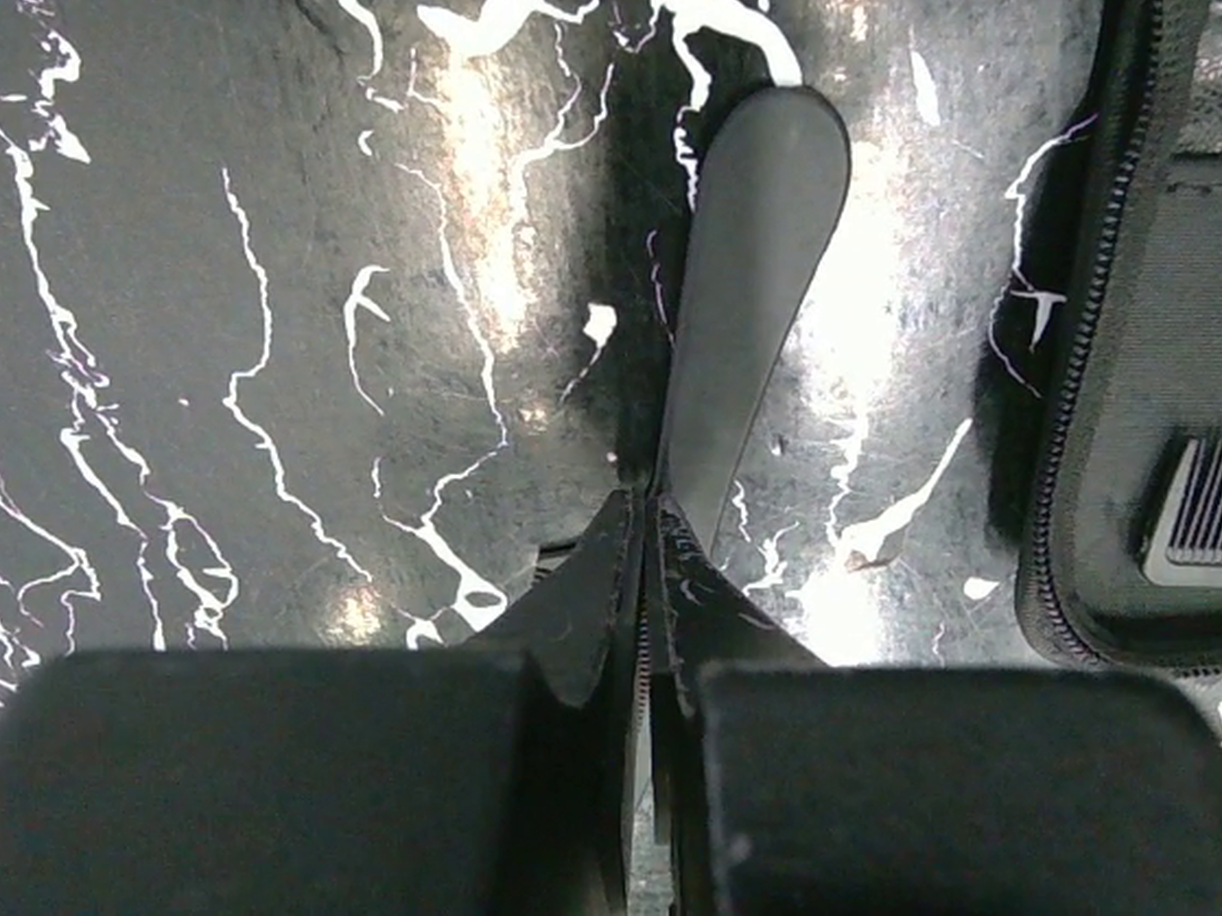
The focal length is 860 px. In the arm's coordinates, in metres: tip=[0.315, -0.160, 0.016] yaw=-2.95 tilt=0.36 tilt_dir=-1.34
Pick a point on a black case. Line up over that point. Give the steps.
Black case: at (1207, 315)
Going straight down, the gripper lands at: (644, 487)
Gap right in the image ≈ 0.082 m
Gap up in the image ≈ 0.041 m
Image right, in the arm's axes = (cos(yaw), sin(yaw)) = (cos(-2.95), sin(-2.95)) = (-0.982, -0.190)
Image up, in the arm's axes = (-sin(yaw), cos(yaw)) = (0.190, -0.982)
Move = gap right × image right + gap up × image up = 0.082 × (-0.982, -0.190) + 0.041 × (0.190, -0.982) = (-0.073, -0.056) m
New position = tip + move = (0.315, -0.160) + (-0.073, -0.056) = (0.242, -0.216) m
Distance to move = √((-0.073)² + (-0.056)²) = 0.092 m
Lined up already (within 0.02 m)? 0.092 ≥ 0.02, so no
